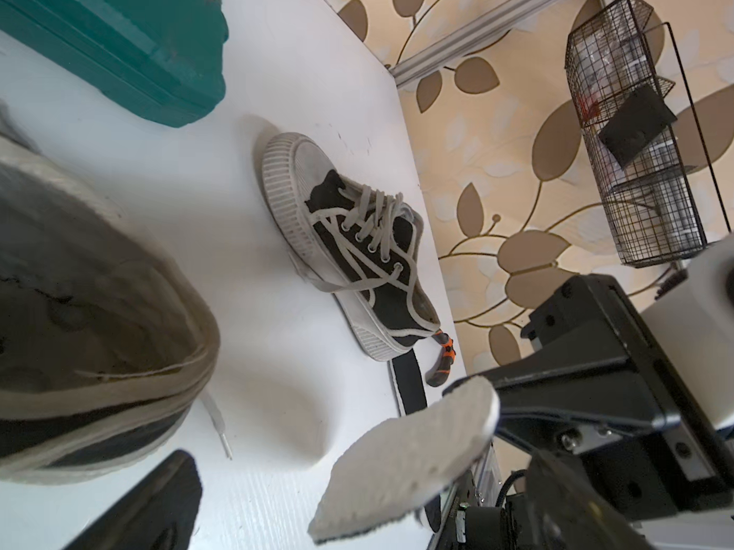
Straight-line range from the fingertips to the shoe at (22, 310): 0.139 metres.
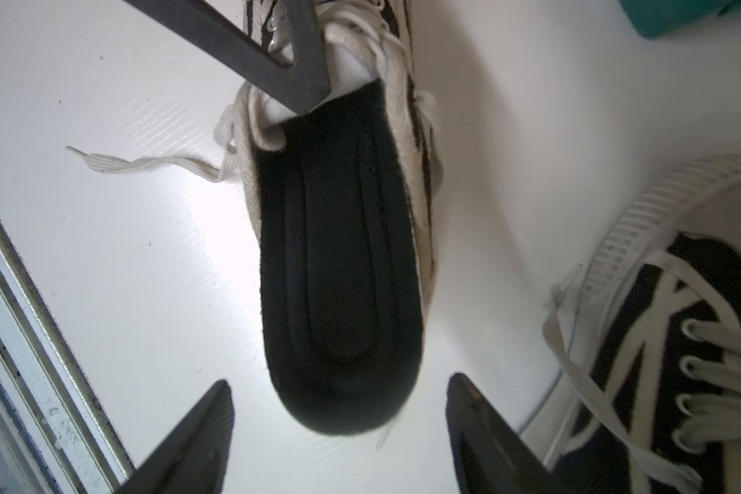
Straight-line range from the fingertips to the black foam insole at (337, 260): 0.046 metres.
